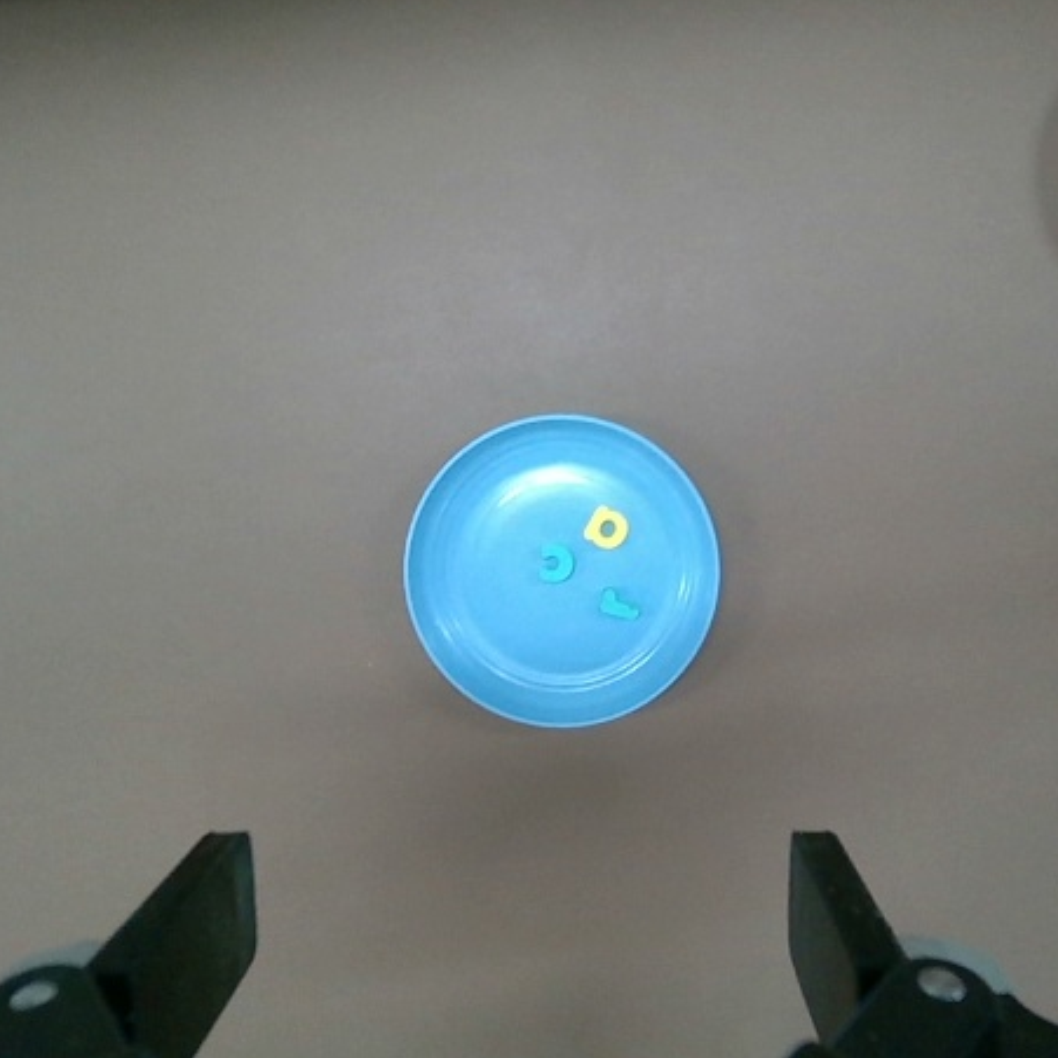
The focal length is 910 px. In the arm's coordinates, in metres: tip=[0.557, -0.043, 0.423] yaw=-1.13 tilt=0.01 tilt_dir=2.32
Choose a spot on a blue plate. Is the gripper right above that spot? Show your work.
Blue plate: pixel (561, 561)
Spot straight below the gripper: (574, 544)
Error right in the image ≈ -0.008 m
Error up in the image ≈ -0.010 m
Image right, in the arm's axes = (cos(yaw), sin(yaw)) = (cos(-1.13), sin(-1.13)) = (0.427, -0.904)
Image up, in the arm's axes = (-sin(yaw), cos(yaw)) = (0.904, 0.427)
Move = error right * image right + error up * image up = -0.008 * (0.427, -0.904) + (-0.010) * (0.904, 0.427) = (-0.012, 0.003) m
New position = tip + move = (0.557, -0.043) + (-0.012, 0.003) = (0.545, -0.040) m
Distance to move = sqrt((-0.012)^2 + 0.003^2) = 0.012 m
Lined up (within 0.02 m)? 0.012 < 0.02, so yes
